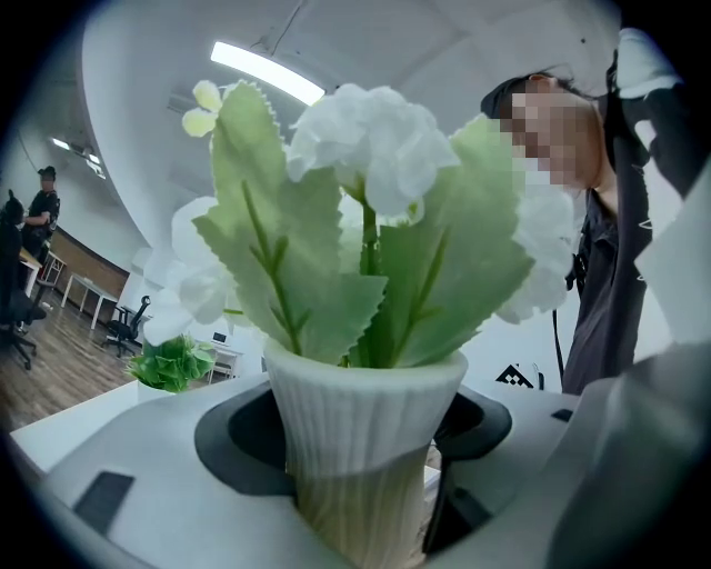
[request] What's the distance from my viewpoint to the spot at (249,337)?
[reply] The depth is 11.1 feet.
